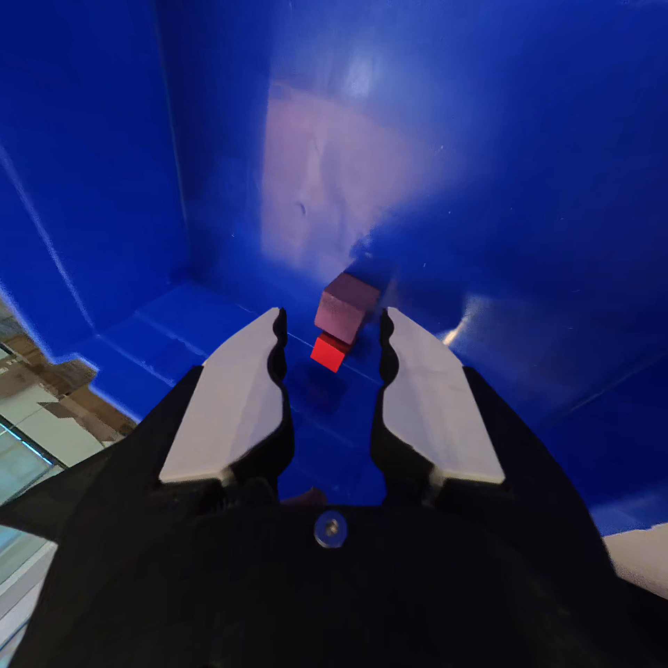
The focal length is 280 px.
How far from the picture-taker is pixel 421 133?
110 mm

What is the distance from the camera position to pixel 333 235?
15.2cm

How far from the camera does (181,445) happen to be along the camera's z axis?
0.067 meters

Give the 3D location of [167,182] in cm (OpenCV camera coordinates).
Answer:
(-10.3, -9.3, 17.3)

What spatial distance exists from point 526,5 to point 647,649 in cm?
34.8

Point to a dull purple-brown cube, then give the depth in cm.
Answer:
(344,311), 14.4 cm

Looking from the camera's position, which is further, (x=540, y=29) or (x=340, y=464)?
(x=340, y=464)

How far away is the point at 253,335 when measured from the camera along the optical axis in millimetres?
105

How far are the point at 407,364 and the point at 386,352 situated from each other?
0.012m

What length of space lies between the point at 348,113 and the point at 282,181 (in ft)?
0.154

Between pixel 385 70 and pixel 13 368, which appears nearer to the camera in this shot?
pixel 385 70

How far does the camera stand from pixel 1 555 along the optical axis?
3.216m

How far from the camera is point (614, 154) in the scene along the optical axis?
90 mm

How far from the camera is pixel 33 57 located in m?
0.105

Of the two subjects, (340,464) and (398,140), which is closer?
(398,140)

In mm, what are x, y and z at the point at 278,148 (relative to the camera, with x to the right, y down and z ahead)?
(-27, -92, 139)

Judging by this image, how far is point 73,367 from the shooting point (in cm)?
367.1

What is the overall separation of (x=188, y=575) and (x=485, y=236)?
14.0cm

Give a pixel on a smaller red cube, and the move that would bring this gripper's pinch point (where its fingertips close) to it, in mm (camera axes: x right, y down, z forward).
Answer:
(326,356), offset (-5, 25, 35)

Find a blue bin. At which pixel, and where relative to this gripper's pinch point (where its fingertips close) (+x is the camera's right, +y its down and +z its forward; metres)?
(143, 181), offset (-0.109, -0.077, 0.018)
